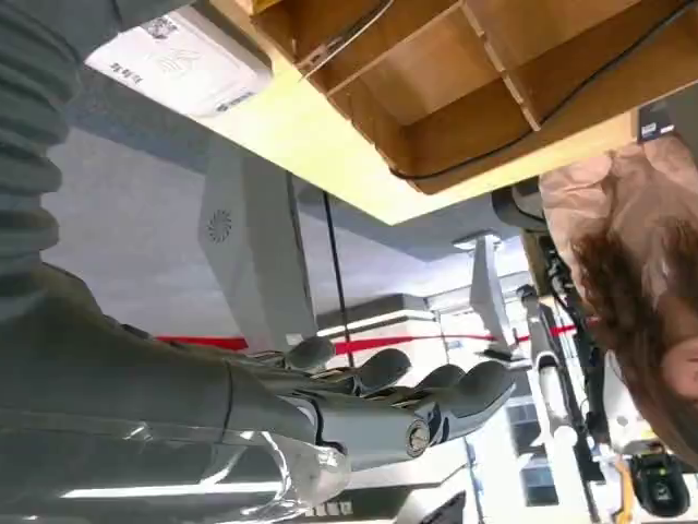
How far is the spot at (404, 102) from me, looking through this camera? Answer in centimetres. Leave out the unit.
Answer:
34.9
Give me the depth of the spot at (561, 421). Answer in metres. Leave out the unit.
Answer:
1.757
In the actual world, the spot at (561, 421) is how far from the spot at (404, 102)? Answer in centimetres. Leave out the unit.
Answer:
176.5
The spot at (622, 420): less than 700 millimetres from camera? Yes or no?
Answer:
No
